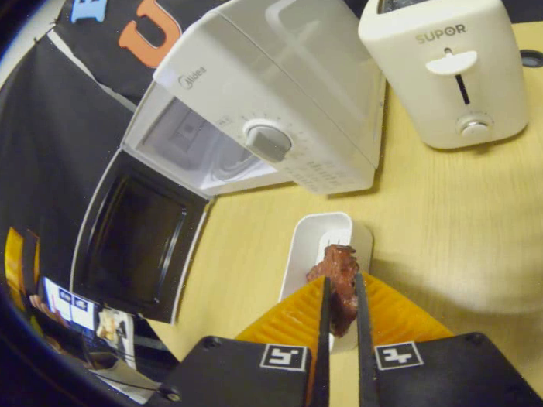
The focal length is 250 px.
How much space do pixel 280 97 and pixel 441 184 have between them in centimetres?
17.6

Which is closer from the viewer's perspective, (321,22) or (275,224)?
(321,22)

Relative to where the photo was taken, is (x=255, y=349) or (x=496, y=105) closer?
(x=255, y=349)

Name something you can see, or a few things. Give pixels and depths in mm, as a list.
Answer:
- white toaster (447,59): 106 mm
- wooden table (533,206): 118 mm
- microwave (276,83): 158 mm
- small white tray (316,244): 260 mm

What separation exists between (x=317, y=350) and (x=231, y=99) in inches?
7.17

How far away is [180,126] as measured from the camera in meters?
0.536

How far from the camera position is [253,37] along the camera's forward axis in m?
0.142

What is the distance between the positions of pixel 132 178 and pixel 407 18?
52.7 cm

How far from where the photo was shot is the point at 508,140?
0.150m

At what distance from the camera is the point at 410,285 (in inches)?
7.23

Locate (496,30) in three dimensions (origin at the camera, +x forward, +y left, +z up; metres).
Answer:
(0.067, -0.132, 0.124)

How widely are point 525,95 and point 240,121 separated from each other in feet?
0.821

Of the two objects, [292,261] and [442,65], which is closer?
[442,65]

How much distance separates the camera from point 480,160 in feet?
0.562

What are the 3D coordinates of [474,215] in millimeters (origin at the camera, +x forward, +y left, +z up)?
(161, -171, -17)

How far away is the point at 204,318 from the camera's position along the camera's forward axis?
1.340 ft

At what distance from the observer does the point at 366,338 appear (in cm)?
7.7

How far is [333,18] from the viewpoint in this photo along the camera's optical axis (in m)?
0.220
